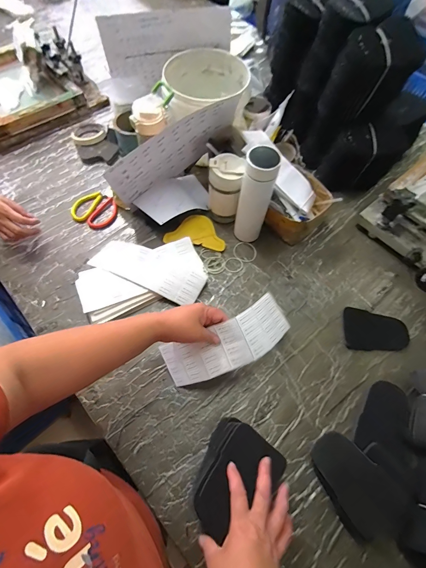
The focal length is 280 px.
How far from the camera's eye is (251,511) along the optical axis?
37.5 cm

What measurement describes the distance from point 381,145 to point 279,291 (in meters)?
0.446

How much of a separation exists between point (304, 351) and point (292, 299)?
11.5cm

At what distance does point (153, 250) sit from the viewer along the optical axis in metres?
0.642

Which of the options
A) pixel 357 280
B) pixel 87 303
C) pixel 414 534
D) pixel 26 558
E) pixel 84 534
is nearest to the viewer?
pixel 26 558

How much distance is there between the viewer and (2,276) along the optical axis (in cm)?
63.0

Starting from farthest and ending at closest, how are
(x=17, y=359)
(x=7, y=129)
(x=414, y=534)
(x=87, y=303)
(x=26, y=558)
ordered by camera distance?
(x=7, y=129)
(x=87, y=303)
(x=414, y=534)
(x=17, y=359)
(x=26, y=558)

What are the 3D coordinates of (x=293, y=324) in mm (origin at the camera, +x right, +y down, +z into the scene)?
(173, 87, 613)

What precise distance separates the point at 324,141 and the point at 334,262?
32.3 cm

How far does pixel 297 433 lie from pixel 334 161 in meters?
0.660

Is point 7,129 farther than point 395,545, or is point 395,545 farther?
point 7,129

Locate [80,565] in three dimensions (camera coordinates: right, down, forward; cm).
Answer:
(-9.4, 20.1, 20.3)

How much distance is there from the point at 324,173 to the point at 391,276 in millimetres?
329

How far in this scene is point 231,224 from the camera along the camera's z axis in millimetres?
724

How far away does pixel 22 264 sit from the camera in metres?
0.647

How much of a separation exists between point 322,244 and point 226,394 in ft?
1.412

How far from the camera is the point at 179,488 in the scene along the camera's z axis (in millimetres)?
473

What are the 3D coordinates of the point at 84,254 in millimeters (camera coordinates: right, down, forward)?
(-304, -70, 672)

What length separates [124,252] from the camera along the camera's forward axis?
65.0cm

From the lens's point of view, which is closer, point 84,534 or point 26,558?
point 26,558

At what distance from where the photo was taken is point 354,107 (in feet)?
2.075

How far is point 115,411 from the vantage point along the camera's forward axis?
1.709ft

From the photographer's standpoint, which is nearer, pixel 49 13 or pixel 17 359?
pixel 17 359
